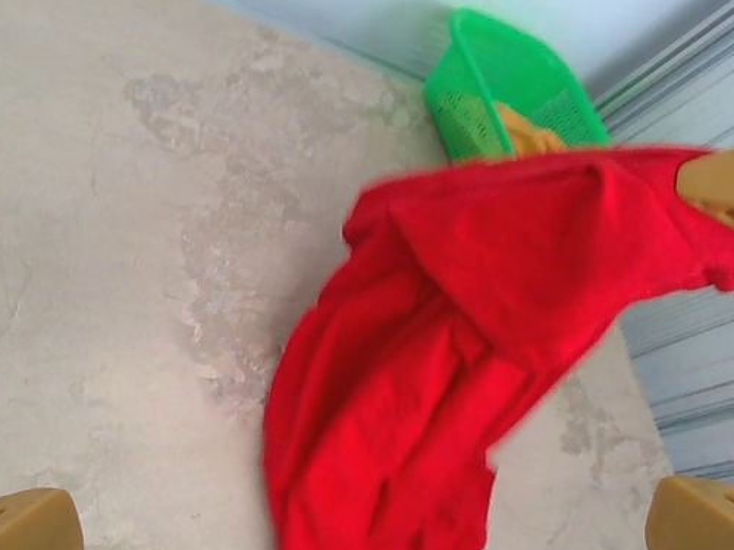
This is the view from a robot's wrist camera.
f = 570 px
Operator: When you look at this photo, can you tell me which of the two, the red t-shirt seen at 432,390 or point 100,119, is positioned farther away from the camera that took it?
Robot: The more distant is point 100,119.
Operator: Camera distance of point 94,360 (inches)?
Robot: Looks like 14.0 inches.
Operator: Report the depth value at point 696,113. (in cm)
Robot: I'd say 82.3 centimeters.
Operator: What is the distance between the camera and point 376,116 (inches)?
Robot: Its depth is about 26.2 inches.
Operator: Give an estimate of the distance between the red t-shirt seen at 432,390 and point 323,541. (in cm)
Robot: Best guess: 12.1 centimeters.
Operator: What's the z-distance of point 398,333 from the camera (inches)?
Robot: Estimated at 14.4 inches.
